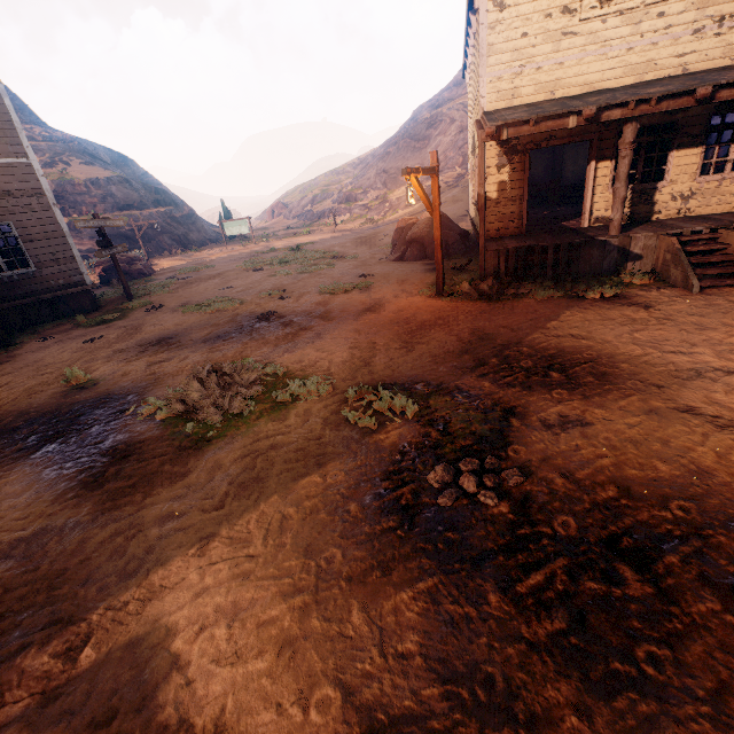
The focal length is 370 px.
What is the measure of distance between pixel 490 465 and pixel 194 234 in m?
38.4

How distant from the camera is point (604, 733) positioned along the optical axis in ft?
6.35

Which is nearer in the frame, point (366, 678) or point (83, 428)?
point (366, 678)

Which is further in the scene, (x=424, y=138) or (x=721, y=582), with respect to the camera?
(x=424, y=138)

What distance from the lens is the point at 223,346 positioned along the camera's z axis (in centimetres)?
839

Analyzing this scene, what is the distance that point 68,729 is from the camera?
2262 mm

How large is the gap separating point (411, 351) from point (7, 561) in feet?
18.9

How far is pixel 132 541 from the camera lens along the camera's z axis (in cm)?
350

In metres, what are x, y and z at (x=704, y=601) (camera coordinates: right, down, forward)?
(2.22, 1.54, 2.41)

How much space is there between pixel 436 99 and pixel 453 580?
6713cm

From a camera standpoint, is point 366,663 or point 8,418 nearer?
point 366,663

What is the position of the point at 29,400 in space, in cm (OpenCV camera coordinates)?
(-637, 64, 693)

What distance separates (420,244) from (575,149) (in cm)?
847

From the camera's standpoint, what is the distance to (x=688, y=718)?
1942 millimetres

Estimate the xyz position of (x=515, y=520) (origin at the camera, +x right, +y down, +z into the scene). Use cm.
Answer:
(129, 133, 320)

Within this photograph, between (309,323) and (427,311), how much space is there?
2917 millimetres

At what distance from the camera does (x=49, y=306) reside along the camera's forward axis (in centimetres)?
1273

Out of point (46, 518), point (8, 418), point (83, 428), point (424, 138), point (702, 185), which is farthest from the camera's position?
point (424, 138)

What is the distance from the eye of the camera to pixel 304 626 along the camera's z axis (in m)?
2.63

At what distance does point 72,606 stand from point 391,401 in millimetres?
3800

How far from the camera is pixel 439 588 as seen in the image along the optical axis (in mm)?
2742

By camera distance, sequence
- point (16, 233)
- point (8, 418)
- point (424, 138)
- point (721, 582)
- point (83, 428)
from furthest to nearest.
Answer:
1. point (424, 138)
2. point (16, 233)
3. point (8, 418)
4. point (83, 428)
5. point (721, 582)

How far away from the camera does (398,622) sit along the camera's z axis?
8.45 feet
